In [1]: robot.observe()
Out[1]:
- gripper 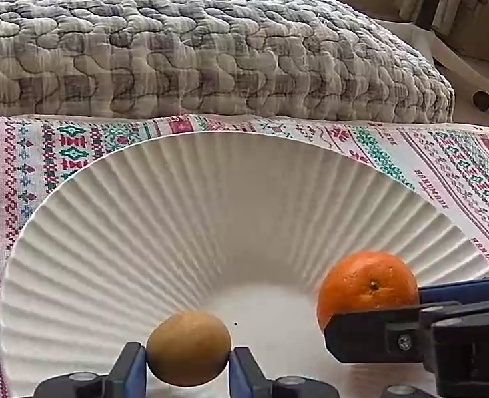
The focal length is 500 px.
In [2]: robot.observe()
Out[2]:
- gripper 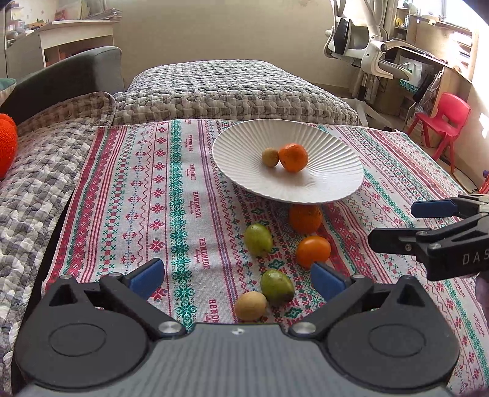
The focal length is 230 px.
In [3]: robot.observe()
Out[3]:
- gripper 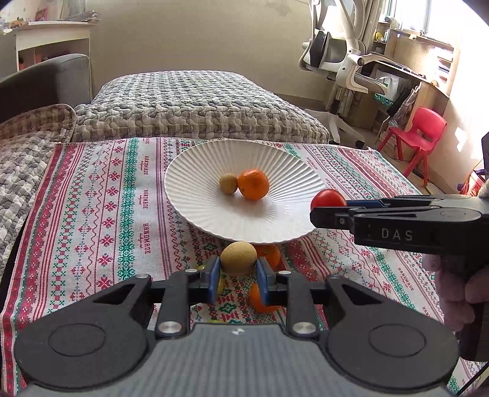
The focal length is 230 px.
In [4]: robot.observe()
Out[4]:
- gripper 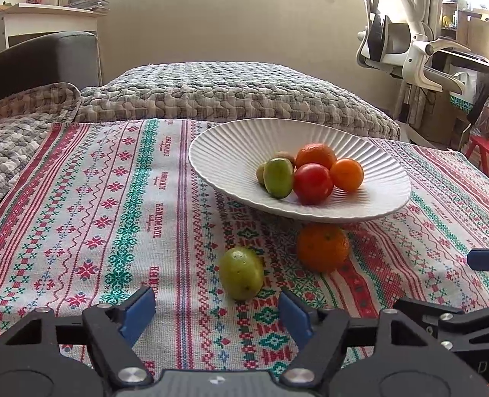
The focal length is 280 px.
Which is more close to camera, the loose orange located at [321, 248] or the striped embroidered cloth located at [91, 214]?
loose orange
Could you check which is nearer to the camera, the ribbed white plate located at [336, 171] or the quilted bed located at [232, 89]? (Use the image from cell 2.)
ribbed white plate
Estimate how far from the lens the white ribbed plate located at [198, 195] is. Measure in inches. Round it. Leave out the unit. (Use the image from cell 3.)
11
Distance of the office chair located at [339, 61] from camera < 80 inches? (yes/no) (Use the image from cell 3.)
yes
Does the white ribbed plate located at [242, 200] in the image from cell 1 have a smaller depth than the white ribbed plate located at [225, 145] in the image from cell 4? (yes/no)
yes
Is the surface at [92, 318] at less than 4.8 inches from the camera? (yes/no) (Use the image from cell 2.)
yes
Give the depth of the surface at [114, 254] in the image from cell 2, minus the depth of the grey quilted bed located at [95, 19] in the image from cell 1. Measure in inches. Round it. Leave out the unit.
-4
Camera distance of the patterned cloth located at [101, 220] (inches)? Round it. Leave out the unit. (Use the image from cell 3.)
10
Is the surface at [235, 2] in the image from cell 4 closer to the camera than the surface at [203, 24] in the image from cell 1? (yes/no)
no
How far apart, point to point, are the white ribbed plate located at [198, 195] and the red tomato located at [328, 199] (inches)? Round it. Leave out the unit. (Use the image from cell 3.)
6
